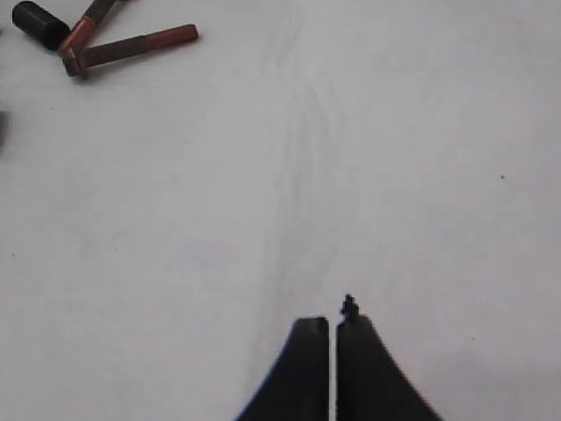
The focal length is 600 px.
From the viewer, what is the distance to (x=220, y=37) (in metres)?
0.364

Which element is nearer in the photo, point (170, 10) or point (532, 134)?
point (532, 134)

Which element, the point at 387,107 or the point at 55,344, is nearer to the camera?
the point at 55,344

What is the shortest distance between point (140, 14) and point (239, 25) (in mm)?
67

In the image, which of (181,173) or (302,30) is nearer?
(181,173)

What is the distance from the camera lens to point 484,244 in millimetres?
252

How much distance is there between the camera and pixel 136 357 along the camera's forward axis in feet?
0.774

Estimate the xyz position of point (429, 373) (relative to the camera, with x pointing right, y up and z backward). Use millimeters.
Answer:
(54, -59, -220)

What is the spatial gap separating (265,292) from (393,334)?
0.054 meters

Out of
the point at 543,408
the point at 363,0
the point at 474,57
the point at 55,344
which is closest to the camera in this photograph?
the point at 543,408

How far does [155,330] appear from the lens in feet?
0.795

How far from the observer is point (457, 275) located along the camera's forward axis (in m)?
0.244

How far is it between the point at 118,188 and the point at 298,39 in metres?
0.141

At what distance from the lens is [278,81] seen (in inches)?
13.09

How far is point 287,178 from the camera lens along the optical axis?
286 mm

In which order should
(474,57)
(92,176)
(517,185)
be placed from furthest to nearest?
1. (474,57)
2. (92,176)
3. (517,185)

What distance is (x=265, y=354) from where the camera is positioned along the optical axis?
231mm

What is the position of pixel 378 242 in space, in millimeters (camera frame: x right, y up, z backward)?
(42, -14, -258)

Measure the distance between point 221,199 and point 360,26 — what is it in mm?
152

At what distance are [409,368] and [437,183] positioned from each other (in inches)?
3.63

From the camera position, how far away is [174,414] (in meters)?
0.221

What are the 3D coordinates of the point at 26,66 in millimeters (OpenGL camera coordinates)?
(-147, 84, -361)

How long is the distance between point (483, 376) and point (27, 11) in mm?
321
